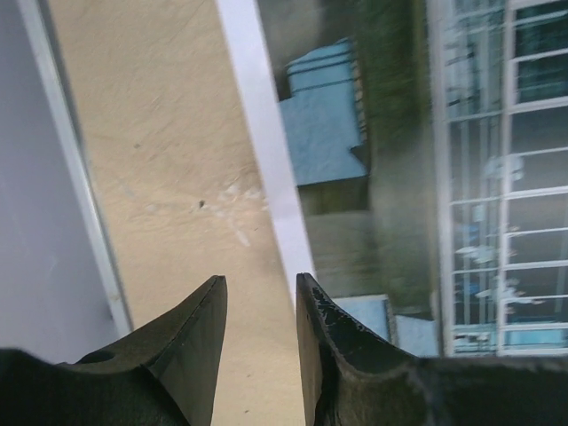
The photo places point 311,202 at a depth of 0.178 m.
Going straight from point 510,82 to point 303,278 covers 0.106 m.
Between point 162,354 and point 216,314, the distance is 0.051 m.
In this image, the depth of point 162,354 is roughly 0.071 m.
